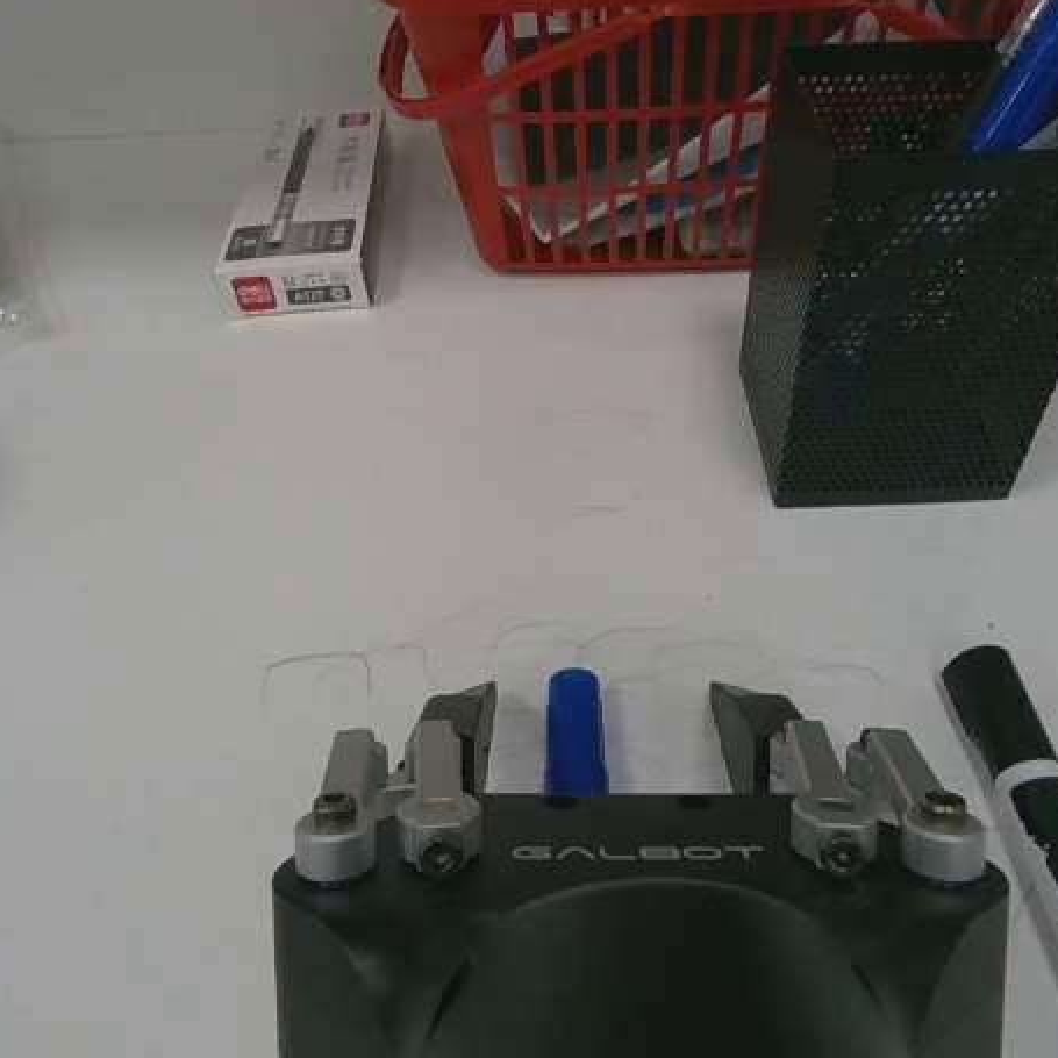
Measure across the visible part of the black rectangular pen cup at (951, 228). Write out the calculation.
Actual size ≈ 12.8 cm
Edge pixels: (919, 501), (974, 44)
Apparent size = sqrt((974 - 919)^2 + (501 - 44)^2) = 460 px
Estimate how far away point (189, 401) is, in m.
0.326
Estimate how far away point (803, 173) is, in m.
0.224
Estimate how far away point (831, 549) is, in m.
0.263
